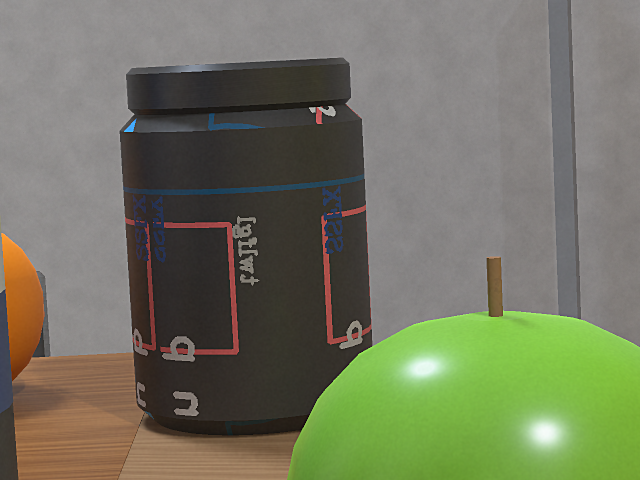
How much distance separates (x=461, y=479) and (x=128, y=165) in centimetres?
29.0

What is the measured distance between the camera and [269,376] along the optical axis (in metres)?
0.51

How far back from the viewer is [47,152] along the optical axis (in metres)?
3.83

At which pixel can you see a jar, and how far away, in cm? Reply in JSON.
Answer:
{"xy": [244, 241], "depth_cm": 50.8}

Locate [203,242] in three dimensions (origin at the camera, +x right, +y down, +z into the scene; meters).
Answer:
(-0.036, 0.001, 0.510)

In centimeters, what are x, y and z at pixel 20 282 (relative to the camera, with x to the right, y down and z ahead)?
(-10.4, 1.5, 58.0)

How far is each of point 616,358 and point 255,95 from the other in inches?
9.87

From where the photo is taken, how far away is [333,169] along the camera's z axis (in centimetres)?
51.8

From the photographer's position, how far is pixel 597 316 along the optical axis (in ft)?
13.82

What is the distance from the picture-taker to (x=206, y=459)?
1.618 feet

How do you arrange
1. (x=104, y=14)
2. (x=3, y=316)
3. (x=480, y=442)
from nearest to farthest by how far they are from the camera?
(x=480, y=442)
(x=3, y=316)
(x=104, y=14)

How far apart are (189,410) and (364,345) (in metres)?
0.06

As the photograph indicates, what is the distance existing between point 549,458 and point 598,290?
4006 mm

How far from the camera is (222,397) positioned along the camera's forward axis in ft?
1.69

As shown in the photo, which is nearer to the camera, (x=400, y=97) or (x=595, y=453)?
(x=595, y=453)

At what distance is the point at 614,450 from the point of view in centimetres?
25.9

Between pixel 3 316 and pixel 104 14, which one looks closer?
pixel 3 316

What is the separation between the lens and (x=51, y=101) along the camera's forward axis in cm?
382.4
